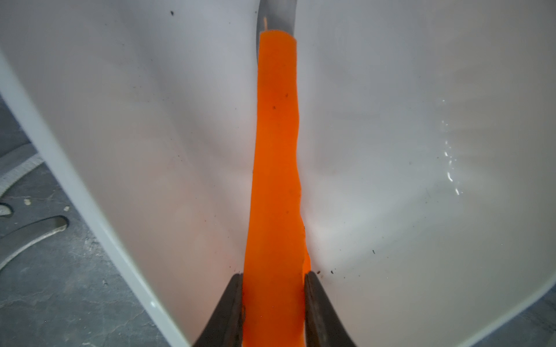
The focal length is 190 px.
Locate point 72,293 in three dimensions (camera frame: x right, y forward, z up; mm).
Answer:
(-150, 145, -84)

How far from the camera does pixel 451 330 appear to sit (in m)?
0.131

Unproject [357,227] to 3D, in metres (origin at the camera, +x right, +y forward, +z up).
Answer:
(0.076, 0.177, -0.046)

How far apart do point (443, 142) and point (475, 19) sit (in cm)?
8.4

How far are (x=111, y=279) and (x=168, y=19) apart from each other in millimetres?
178

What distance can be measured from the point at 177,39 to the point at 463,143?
231mm

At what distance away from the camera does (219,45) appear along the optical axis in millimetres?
131

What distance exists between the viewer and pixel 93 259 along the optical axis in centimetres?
14.4

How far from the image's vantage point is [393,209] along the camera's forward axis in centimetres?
18.0

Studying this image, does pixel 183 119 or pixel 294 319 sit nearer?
pixel 294 319

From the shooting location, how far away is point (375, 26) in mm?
148

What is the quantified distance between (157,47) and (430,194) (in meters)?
0.248

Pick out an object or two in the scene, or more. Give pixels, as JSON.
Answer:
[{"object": "sickle", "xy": [276, 144]}]

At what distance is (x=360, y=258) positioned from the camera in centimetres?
18.2

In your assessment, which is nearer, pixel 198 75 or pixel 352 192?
pixel 198 75

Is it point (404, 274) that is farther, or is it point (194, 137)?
point (404, 274)

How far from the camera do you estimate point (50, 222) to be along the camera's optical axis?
0.135 m

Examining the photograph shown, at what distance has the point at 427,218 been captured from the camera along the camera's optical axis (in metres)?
0.185
